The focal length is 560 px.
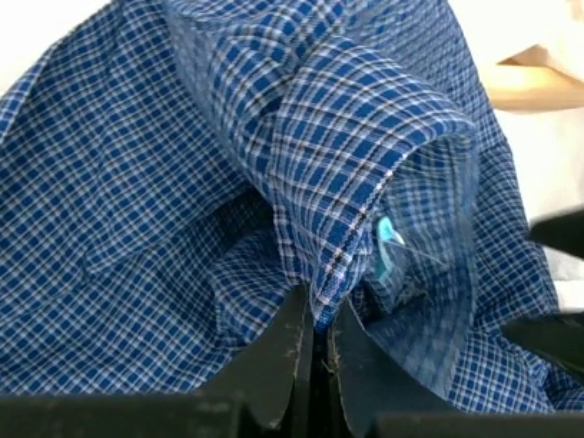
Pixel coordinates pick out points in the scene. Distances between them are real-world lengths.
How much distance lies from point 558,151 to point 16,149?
1.154 ft

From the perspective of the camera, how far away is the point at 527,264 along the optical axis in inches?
11.67

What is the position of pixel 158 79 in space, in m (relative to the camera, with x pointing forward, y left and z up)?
(0.283, 0.067, 0.070)

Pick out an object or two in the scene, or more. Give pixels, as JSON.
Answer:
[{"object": "turquoise tag", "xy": [388, 235]}]

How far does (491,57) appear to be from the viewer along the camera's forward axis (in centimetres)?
37.6

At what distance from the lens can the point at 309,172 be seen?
0.142 metres

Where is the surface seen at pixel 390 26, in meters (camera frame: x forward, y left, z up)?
(0.239, -0.042, 0.082)

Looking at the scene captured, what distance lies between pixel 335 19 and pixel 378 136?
0.073 metres

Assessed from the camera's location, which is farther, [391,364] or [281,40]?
[281,40]

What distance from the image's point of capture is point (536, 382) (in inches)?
11.12

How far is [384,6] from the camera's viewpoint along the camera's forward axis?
230mm

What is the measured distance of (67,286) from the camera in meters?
0.253

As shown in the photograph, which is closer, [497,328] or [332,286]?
[332,286]

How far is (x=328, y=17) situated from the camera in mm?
188

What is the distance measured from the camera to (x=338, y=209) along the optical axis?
0.438ft

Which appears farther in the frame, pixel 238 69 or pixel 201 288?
pixel 201 288

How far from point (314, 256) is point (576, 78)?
34.8cm

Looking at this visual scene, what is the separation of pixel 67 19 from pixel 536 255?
284 millimetres
